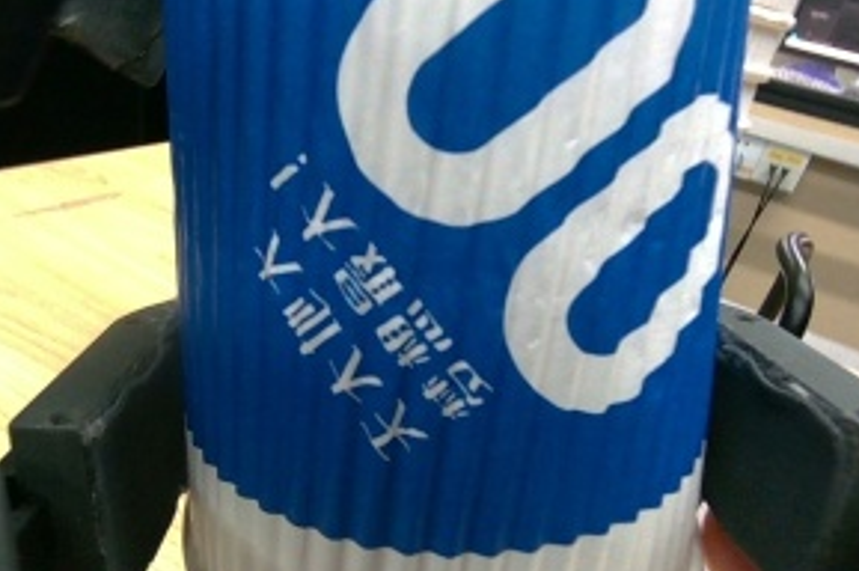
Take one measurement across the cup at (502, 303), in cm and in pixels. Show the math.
Physical size: about 5.6 cm
Edge pixels: (182, 303), (714, 303)
Apparent size = 714 - 182 = 532 px
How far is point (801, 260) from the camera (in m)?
0.185
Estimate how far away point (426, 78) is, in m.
0.052
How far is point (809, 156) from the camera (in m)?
1.289
